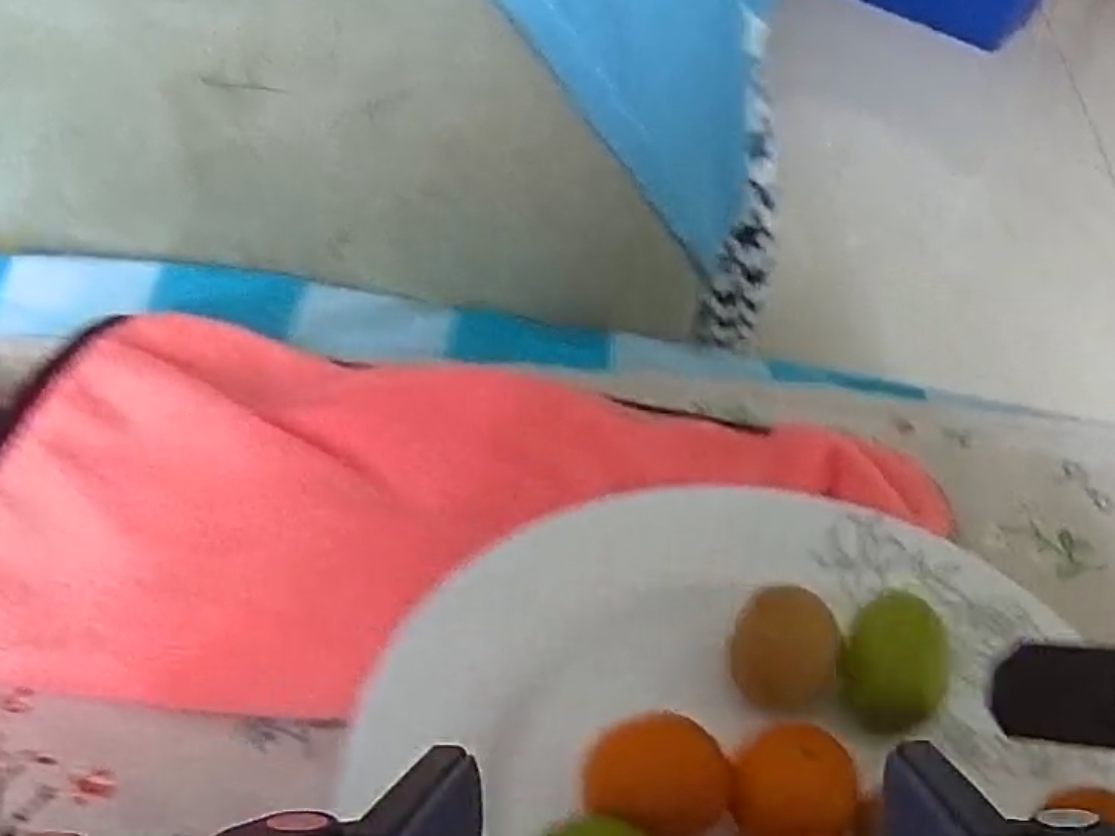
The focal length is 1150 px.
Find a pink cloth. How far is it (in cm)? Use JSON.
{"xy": [210, 515], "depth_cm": 26.6}
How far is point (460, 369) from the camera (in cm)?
33.1
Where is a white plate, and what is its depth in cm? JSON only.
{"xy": [605, 613], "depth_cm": 28.9}
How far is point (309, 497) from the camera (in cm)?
27.8
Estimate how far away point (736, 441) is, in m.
0.349
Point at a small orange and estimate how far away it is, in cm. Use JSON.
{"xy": [656, 773], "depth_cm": 23.4}
